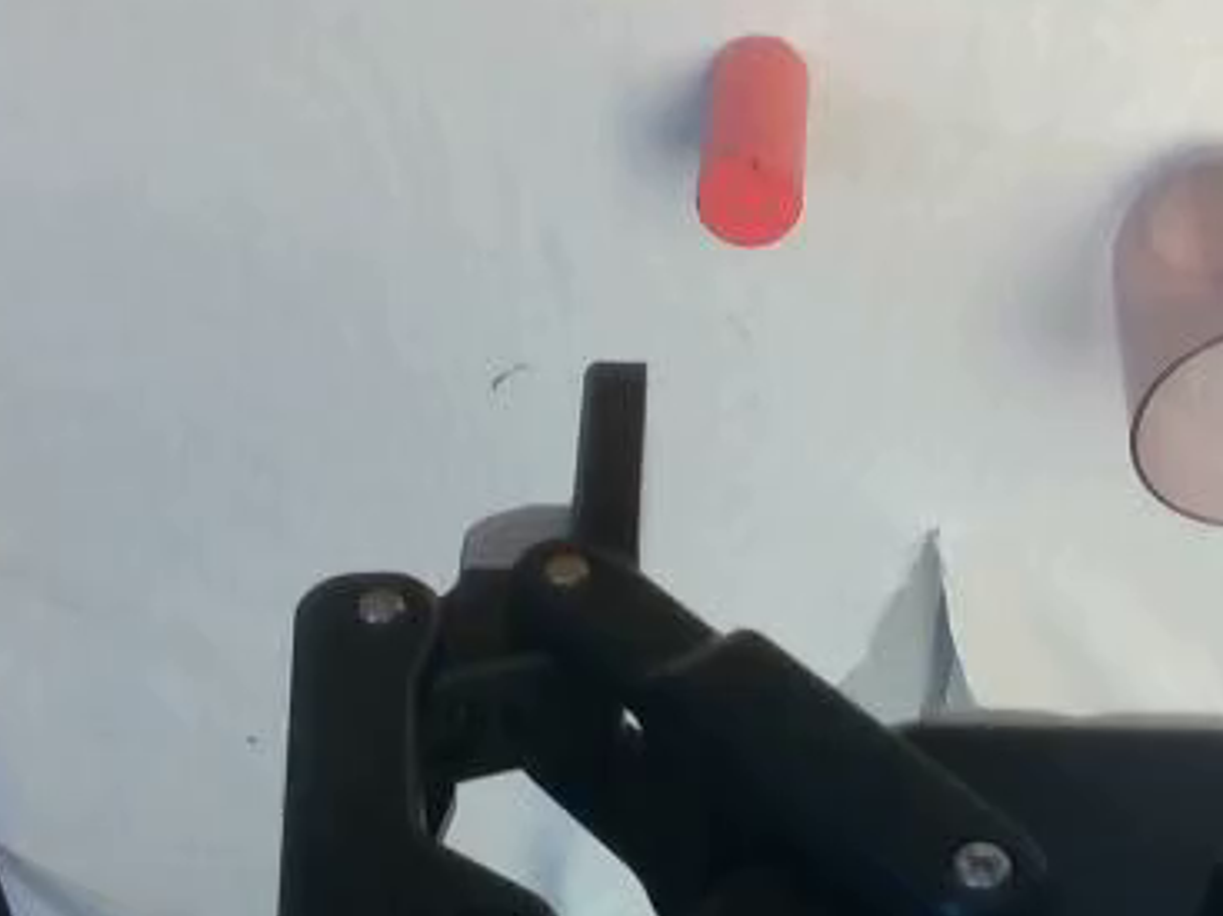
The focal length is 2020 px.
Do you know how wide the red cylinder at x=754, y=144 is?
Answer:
2.7 cm
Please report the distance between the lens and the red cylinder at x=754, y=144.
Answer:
52.7 cm
